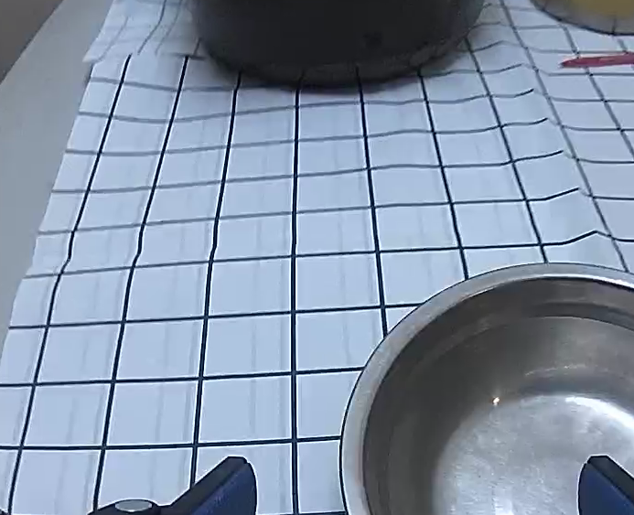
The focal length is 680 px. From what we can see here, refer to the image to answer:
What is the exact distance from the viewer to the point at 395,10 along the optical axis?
441mm

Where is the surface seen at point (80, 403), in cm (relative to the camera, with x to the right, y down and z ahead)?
(-12.2, 7.2, 33.1)

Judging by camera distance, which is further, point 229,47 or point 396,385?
point 229,47

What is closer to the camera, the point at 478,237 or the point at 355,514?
the point at 355,514

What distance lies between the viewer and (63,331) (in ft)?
1.194

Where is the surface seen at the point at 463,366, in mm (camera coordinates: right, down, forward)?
(64, 47, 292)

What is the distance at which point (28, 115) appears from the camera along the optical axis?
0.527m

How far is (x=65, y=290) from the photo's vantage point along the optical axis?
0.385 meters

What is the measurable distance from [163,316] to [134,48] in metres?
0.282

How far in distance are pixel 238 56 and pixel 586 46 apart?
292 mm

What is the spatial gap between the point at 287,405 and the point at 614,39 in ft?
1.442

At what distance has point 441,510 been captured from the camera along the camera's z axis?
269 mm

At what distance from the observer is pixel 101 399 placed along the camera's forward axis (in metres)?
0.332

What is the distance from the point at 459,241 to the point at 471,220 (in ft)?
0.062

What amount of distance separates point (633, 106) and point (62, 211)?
1.367 ft

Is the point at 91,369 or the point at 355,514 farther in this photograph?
the point at 91,369

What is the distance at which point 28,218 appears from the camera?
0.435 m

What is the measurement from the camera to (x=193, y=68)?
536 millimetres

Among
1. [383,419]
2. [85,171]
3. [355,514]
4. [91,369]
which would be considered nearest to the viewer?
[355,514]

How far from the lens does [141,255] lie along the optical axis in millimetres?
399

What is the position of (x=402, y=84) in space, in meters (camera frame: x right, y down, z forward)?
(0.062, -0.131, 0.505)

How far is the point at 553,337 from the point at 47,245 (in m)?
0.305

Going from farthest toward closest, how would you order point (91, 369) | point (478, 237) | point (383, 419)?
point (478, 237) > point (91, 369) > point (383, 419)
